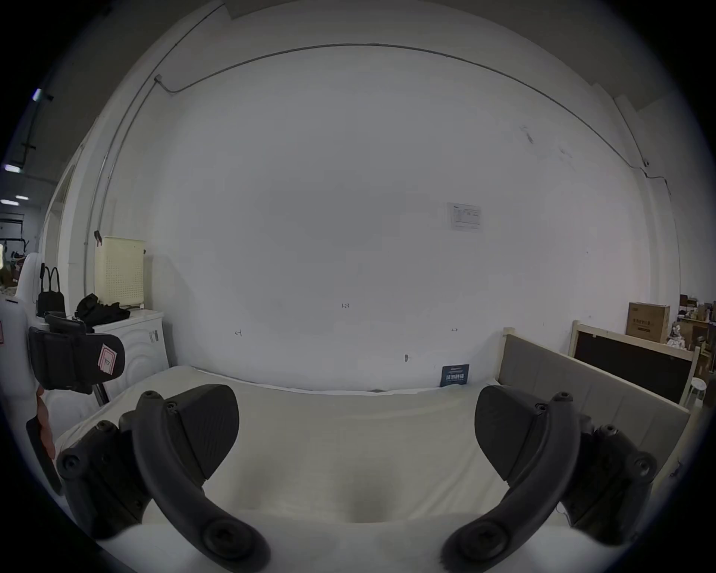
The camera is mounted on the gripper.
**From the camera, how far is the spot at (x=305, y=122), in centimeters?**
106.5 cm

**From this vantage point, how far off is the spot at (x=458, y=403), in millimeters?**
869 mm

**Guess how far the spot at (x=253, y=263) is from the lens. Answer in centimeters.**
111.7 cm

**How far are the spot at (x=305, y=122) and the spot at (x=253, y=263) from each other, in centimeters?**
95.3 cm

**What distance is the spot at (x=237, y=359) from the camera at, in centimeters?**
114.6 cm

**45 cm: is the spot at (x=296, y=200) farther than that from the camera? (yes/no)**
Yes

